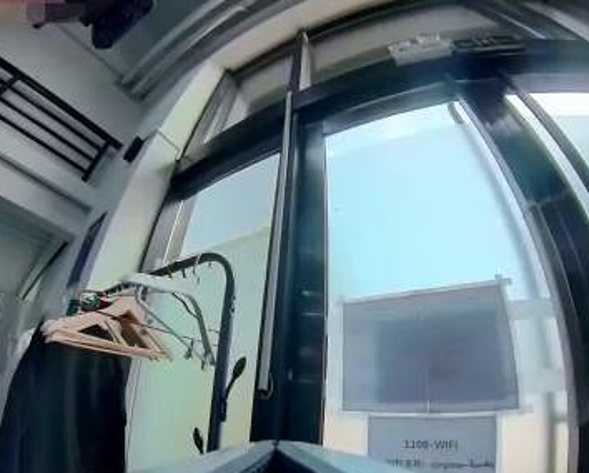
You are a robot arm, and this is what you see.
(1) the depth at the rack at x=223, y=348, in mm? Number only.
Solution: 409
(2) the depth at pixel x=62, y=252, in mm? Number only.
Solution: 1924
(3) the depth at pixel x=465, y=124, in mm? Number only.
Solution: 877
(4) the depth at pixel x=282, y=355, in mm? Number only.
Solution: 618
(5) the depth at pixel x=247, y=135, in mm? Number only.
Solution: 1427
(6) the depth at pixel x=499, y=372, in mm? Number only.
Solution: 413
